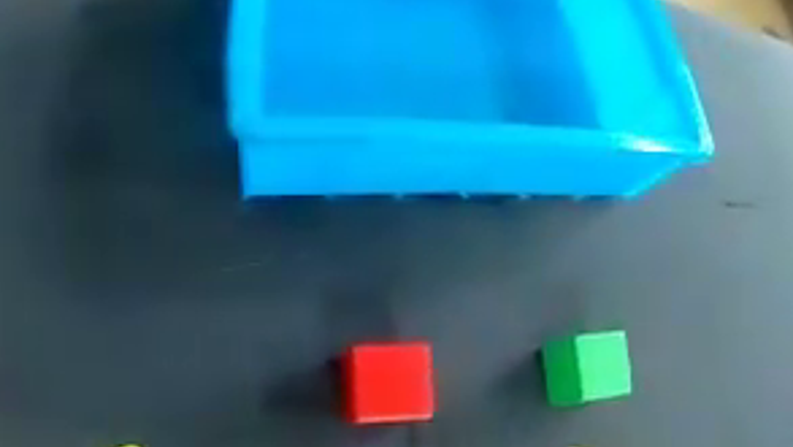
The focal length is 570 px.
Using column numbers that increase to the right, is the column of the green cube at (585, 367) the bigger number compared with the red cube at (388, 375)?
yes
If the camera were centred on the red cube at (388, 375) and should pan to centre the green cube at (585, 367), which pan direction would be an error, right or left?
left
